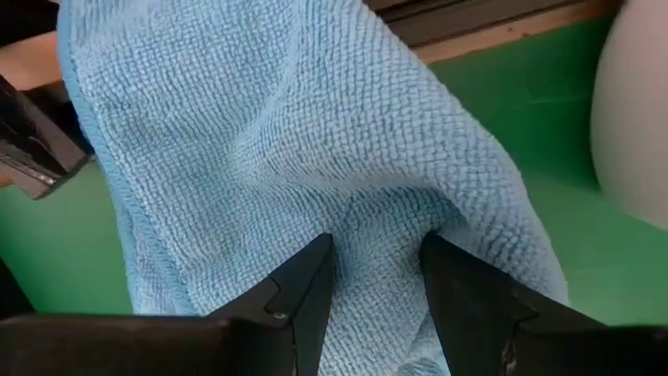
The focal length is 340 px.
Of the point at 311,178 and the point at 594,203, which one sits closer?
the point at 311,178

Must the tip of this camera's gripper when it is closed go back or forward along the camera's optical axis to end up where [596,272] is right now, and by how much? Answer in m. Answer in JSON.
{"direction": "forward", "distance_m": 0.038}

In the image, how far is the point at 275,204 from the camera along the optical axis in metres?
0.106

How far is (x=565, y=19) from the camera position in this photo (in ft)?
0.375

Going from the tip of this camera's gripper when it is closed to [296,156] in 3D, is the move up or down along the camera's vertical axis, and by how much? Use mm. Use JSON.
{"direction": "up", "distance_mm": 28}

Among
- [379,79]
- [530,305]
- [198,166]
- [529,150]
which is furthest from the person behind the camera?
[529,150]

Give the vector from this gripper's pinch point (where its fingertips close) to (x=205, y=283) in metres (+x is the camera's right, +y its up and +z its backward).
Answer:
(-0.053, -0.011, -0.001)

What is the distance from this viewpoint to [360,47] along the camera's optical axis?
81 mm

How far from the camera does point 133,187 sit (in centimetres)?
10.0

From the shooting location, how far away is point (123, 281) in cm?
14.2

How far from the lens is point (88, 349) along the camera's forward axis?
1.40 inches

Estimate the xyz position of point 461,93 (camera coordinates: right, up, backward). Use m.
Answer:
(0.046, 0.036, -0.123)

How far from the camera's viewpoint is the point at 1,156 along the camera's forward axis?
9.9cm

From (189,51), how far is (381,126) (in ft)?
0.189

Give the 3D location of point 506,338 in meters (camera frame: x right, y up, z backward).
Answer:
(0.029, -0.025, -0.057)

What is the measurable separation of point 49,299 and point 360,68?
0.162m

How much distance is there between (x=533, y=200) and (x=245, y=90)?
0.387 ft

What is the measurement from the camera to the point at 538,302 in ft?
0.203

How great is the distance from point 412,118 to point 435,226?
0.035 meters

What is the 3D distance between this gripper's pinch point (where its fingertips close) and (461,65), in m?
0.074

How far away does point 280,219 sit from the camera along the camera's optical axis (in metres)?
0.107

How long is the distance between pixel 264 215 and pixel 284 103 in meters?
0.037

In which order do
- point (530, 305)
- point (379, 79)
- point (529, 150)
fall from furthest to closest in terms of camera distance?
point (529, 150) > point (379, 79) > point (530, 305)

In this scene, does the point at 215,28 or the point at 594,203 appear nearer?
the point at 215,28

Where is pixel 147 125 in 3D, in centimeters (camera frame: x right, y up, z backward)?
(-5.5, 1.9, -9.7)

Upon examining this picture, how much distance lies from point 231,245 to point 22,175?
0.216 ft

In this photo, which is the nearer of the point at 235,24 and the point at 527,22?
the point at 235,24
